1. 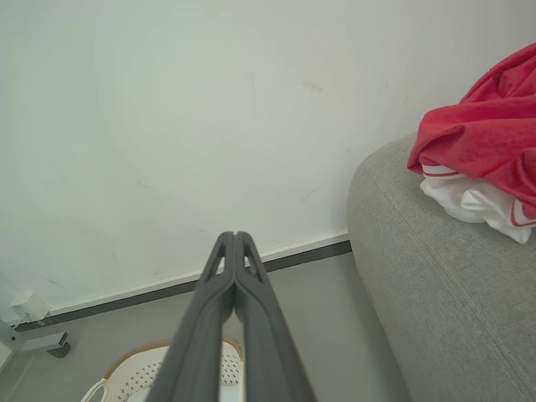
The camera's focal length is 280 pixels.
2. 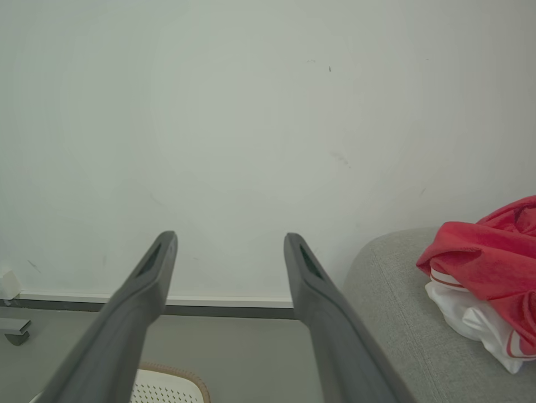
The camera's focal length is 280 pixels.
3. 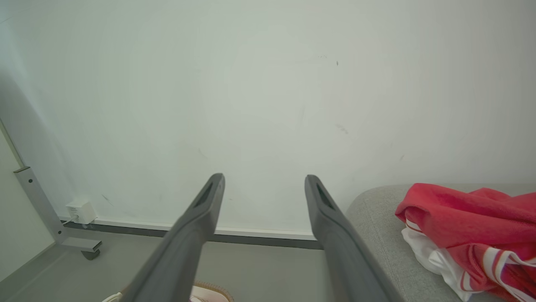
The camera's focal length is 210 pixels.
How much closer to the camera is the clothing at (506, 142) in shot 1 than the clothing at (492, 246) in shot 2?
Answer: 0.051 m
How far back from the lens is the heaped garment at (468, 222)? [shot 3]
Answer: 0.202 m
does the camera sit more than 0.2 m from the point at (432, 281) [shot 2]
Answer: yep
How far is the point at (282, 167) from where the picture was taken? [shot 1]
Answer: 0.616 m
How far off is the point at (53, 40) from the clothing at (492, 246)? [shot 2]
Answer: 0.778 m
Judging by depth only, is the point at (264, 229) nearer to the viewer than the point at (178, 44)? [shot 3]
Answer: nope
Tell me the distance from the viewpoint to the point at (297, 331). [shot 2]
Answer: 0.695 m
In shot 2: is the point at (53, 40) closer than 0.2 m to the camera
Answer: nope
